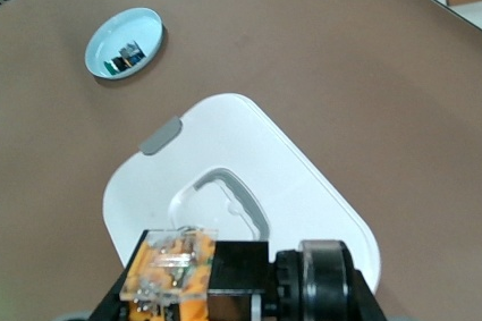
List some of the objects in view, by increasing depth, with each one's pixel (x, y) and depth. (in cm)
small electronic component: [129, 55]; 90.6 cm
light blue plate: [144, 26]; 93.9 cm

